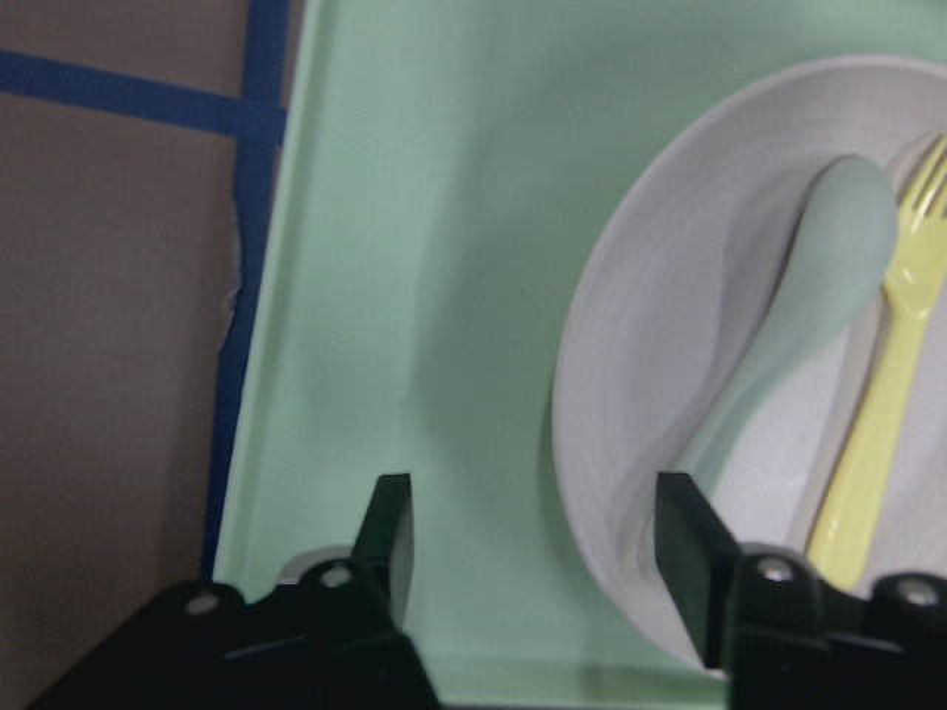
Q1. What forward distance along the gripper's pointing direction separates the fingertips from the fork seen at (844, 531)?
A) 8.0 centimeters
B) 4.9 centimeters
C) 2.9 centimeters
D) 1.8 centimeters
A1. A

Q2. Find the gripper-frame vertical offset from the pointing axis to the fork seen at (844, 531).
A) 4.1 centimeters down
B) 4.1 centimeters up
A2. A

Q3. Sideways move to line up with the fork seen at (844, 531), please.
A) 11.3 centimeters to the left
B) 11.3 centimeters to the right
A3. B

